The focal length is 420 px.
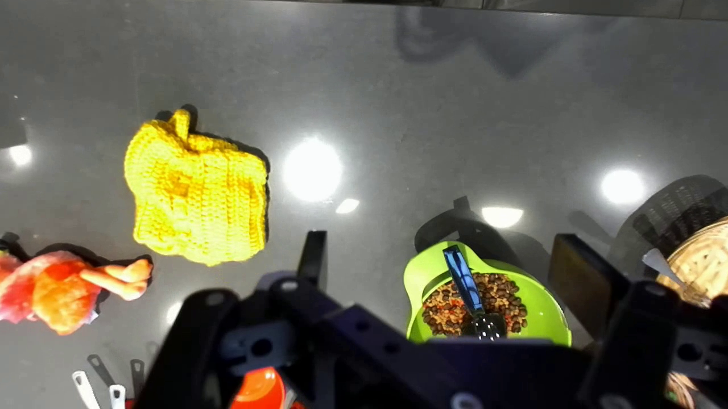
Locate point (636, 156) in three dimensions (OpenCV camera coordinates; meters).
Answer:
(0.326, -0.058, 0.500)

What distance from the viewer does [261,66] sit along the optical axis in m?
0.48

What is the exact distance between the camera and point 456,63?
47.4 cm

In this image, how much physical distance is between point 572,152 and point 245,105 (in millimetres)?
394

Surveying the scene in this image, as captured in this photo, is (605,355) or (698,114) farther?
(698,114)

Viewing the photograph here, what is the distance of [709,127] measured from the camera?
1.602 feet

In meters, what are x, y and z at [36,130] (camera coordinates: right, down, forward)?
(-0.402, -0.091, 0.511)

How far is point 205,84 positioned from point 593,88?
449 millimetres

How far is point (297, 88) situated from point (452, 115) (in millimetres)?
184

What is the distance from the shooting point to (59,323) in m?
0.51

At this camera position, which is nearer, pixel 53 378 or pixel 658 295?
pixel 658 295

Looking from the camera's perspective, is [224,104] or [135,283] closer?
[224,104]

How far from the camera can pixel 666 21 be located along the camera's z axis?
457mm

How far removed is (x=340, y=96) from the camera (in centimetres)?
48.7

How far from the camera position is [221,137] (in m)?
0.50

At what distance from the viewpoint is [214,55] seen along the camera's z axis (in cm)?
47.7

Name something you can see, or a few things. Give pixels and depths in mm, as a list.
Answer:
- shiny dark utensil (463, 278): 438 mm
- green bowl (548, 315): 505 mm

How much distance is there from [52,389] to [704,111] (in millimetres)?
961
